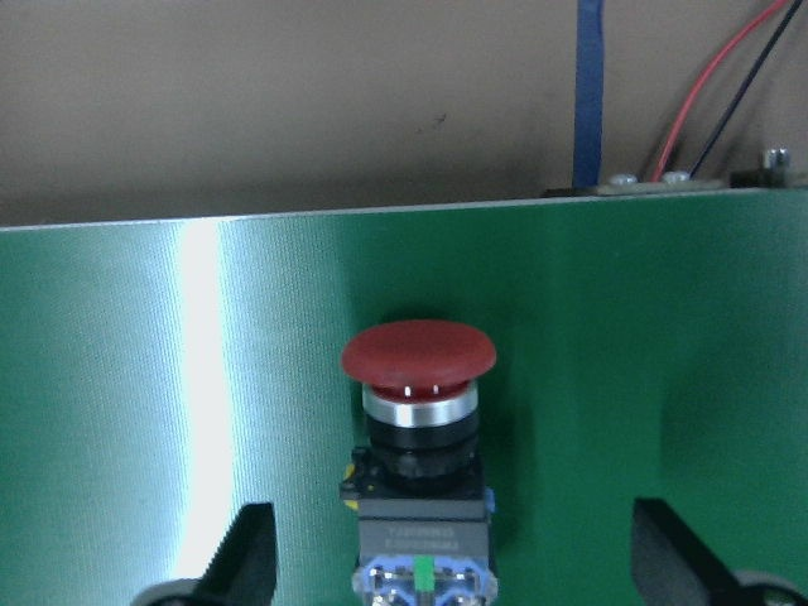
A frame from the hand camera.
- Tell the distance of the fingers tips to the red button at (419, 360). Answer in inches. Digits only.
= 1.9
